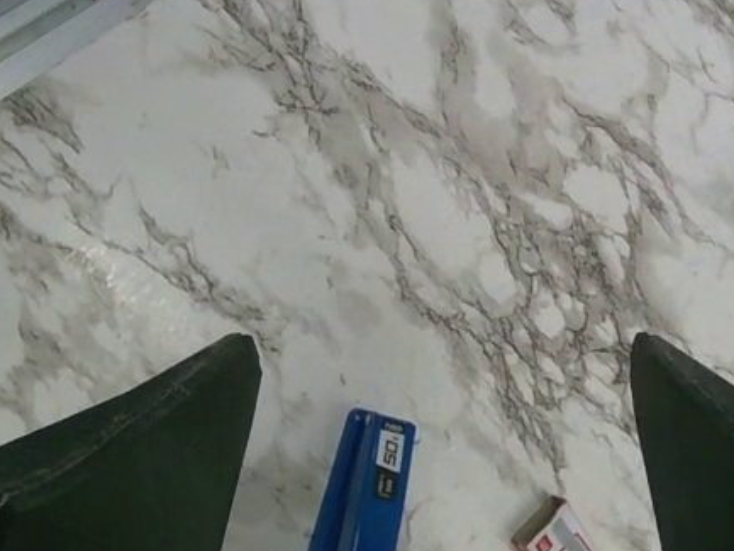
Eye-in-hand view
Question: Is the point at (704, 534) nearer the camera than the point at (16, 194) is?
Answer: yes

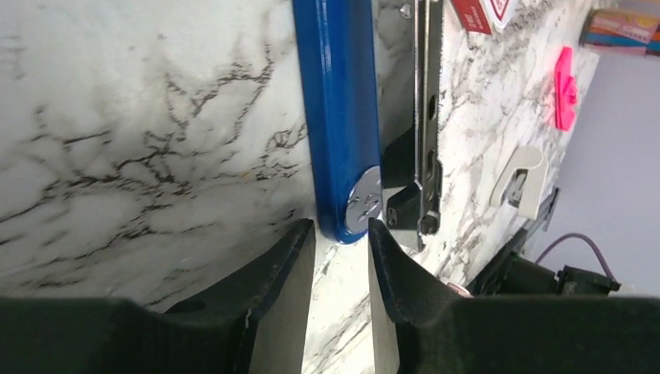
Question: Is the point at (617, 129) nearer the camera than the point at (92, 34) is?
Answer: no

